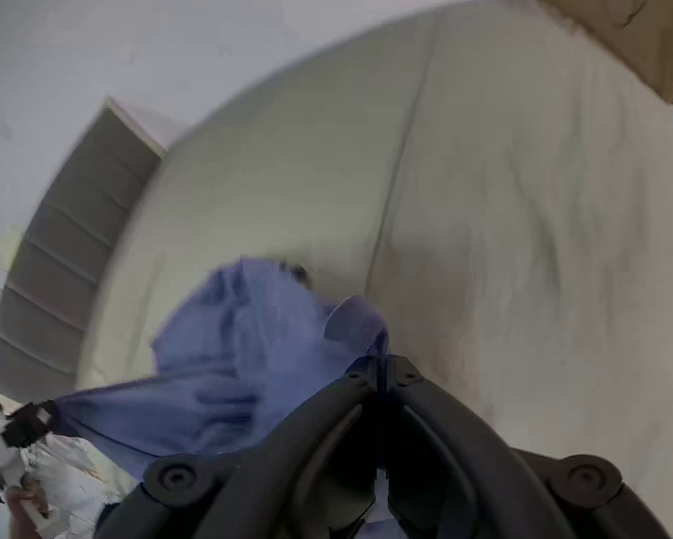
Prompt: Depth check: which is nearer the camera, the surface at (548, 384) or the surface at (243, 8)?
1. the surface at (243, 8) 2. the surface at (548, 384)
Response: 2.

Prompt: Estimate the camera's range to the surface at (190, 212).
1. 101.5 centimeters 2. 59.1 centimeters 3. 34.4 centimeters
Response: 2.

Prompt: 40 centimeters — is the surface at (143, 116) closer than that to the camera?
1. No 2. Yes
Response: 1.

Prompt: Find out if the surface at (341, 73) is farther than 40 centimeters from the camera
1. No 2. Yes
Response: 2.

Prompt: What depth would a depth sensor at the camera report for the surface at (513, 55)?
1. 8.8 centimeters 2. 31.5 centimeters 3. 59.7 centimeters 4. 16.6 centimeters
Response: 2.

